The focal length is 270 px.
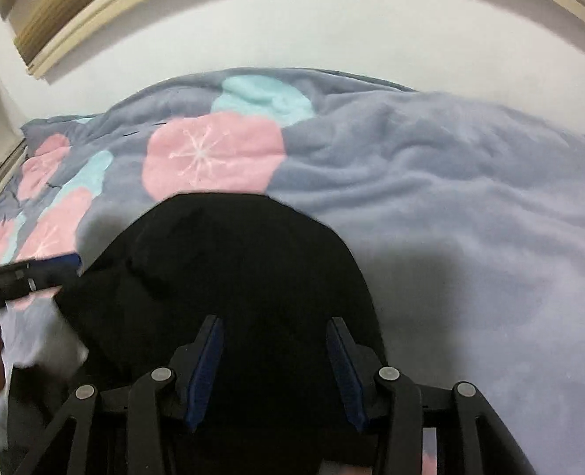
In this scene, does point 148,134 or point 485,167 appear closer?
point 485,167

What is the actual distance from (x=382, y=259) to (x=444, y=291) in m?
0.06

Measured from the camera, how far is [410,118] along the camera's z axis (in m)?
0.28

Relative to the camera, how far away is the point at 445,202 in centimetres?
23.0

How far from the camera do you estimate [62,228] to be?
324mm

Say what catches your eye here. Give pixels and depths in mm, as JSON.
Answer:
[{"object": "flowered blanket", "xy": [451, 206], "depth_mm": 227}]

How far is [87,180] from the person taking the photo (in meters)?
0.37

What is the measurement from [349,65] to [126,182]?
37.5 centimetres

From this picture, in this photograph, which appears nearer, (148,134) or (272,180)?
(272,180)

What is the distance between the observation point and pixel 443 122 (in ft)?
0.87

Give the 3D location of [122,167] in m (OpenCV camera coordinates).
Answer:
(-0.267, -0.115, 0.362)

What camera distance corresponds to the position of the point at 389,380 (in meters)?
0.07

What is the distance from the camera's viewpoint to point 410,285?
206 millimetres

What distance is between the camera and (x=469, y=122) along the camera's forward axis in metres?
0.26

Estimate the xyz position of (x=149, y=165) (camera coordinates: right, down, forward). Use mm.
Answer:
(-206, -108, 349)

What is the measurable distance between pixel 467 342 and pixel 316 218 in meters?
0.17

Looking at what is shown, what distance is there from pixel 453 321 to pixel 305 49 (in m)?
0.40
